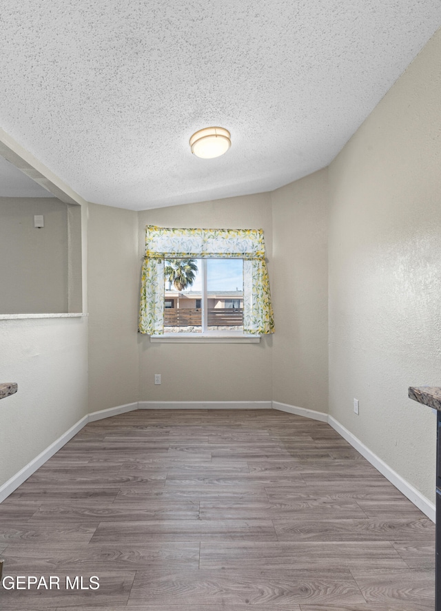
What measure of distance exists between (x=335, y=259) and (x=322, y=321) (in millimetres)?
651

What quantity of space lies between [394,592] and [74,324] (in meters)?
2.92

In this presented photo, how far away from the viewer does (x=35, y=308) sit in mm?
3717

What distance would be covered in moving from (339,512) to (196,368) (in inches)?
89.8

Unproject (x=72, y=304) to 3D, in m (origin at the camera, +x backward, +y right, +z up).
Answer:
(-3.39, -1.47, 0.01)

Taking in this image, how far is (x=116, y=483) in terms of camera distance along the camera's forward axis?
2215 mm

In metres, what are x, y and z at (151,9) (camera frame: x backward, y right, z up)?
(-1.45, -0.29, 1.27)

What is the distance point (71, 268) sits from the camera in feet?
11.2

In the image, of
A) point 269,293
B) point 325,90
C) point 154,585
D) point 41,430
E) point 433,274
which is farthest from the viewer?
point 269,293

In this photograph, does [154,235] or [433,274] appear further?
[154,235]

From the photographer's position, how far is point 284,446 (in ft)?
9.30

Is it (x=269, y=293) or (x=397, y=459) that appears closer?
(x=397, y=459)

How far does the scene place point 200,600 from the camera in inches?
52.5

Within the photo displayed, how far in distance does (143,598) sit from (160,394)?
2.62 metres

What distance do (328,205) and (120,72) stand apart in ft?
7.58

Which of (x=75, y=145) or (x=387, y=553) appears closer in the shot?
(x=387, y=553)

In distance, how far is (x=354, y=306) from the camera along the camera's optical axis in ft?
9.30

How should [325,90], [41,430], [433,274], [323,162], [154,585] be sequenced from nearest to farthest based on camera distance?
[154,585]
[433,274]
[325,90]
[41,430]
[323,162]

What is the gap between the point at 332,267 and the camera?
11.0 feet

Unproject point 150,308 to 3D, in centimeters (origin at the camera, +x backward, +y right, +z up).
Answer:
(-386, -79, -4)

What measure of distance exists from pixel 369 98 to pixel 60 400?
3296mm

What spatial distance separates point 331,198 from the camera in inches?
132

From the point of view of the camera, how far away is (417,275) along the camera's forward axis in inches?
77.5
